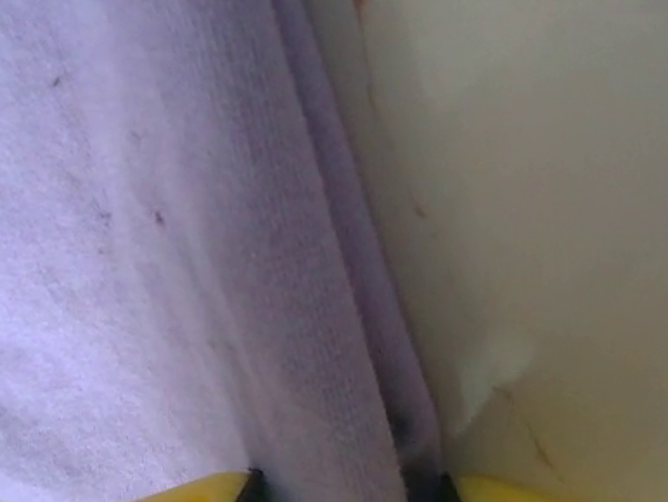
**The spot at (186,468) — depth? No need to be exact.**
~114 mm.

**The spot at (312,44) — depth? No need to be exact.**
~69 mm.

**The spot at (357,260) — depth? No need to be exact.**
~79 mm.

